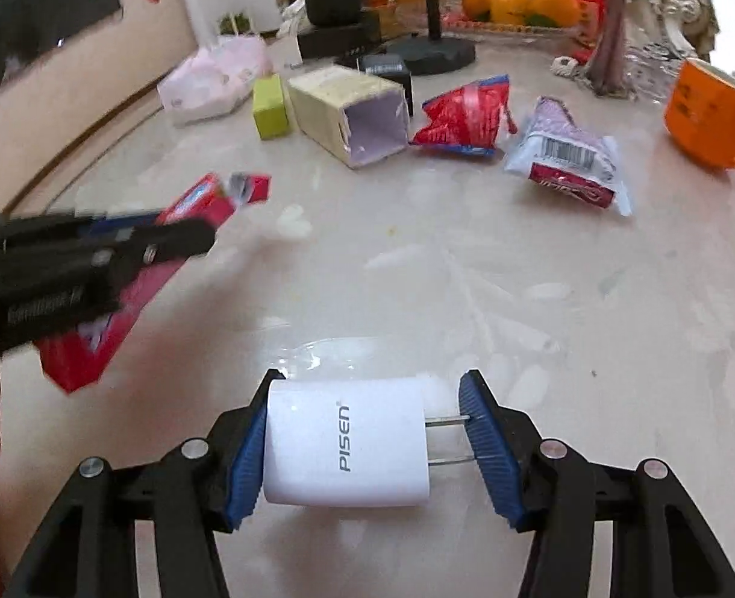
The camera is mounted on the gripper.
Along the camera's viewing axis, the spot at pixel (x=247, y=93) is 368 mm out.
Of the spot at pixel (x=509, y=542) and the spot at pixel (x=479, y=141), the more distant from the viewpoint is the spot at pixel (x=479, y=141).
The spot at pixel (x=309, y=122) sits deeper in the scene than the spot at pixel (x=274, y=578), by 159 mm.
